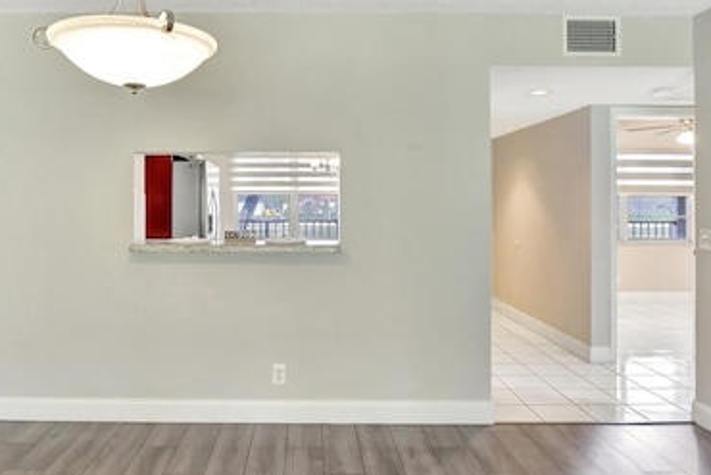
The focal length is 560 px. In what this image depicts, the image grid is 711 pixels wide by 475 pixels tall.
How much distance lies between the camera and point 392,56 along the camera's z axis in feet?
11.4

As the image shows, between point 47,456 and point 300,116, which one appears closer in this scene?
point 47,456

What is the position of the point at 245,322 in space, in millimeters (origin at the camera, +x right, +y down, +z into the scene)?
(-692, 520, 3426)

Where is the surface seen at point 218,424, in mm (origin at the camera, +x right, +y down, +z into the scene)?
(-849, 1136, 3380)

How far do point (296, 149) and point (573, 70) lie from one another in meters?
1.81

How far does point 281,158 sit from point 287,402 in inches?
59.2

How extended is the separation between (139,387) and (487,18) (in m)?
3.11

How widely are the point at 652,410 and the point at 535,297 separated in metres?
2.43

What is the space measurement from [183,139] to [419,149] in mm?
1444

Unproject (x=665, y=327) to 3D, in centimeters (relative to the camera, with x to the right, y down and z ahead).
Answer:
(356, 105, 698)

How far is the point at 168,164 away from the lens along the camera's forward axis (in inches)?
134

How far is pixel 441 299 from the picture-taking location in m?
3.53

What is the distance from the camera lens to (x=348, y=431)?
336 cm

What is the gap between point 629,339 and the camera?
6.28m

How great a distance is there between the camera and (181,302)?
133 inches

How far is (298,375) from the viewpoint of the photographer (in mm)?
3464

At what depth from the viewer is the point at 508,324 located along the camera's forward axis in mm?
6774

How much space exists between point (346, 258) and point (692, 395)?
110 inches

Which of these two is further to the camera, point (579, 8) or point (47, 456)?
point (579, 8)

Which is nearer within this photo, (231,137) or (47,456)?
(47,456)

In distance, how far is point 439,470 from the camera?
2.90 m
